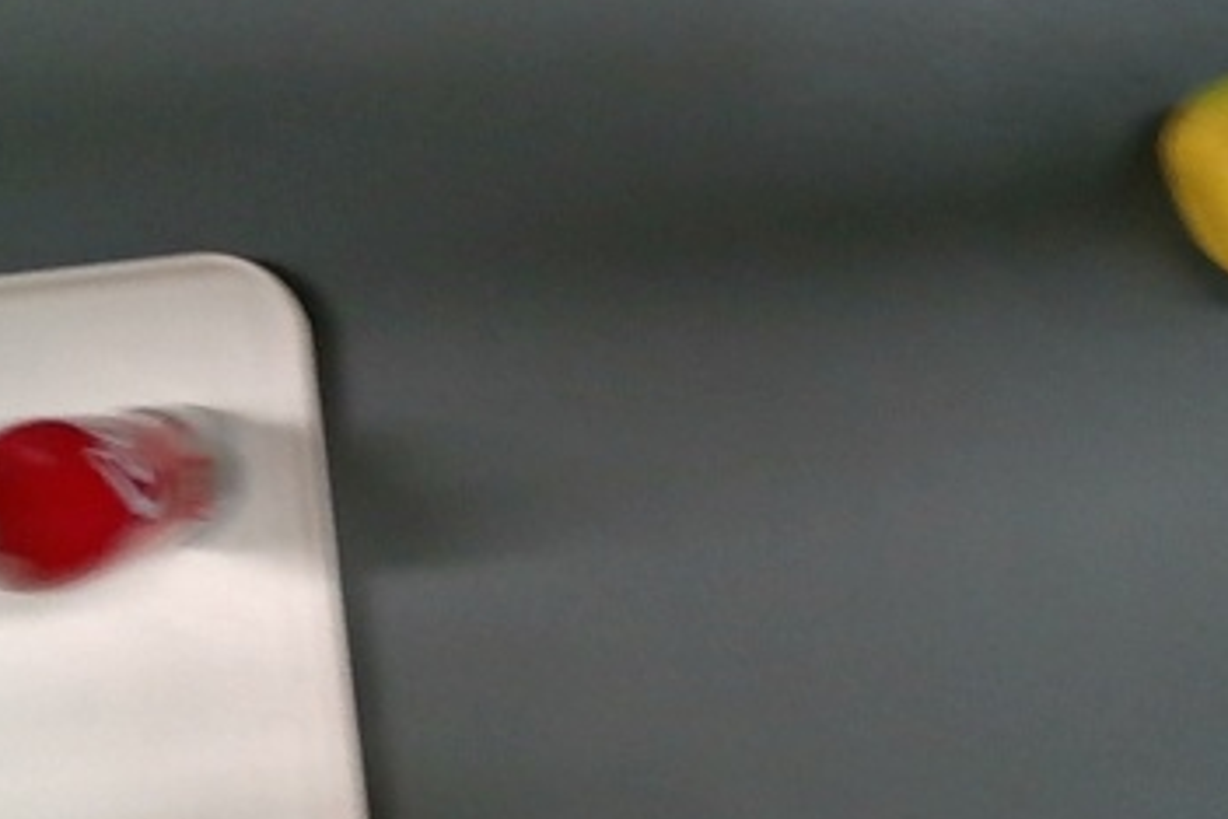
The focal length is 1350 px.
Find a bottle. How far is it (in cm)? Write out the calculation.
Pixel: (54, 495)
Opposite edges: (15, 425), (30, 586)
Size in pixels = sqrt((30 - 15)**2 + (586 - 425)**2) = 162 px
Real size ~ 4.5 cm
Distance = focal length * real size / size in pixels = 1350 * 4.5 / 162 = 37.5 cm
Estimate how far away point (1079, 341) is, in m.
0.503
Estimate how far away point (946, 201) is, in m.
0.501
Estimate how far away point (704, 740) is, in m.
0.507
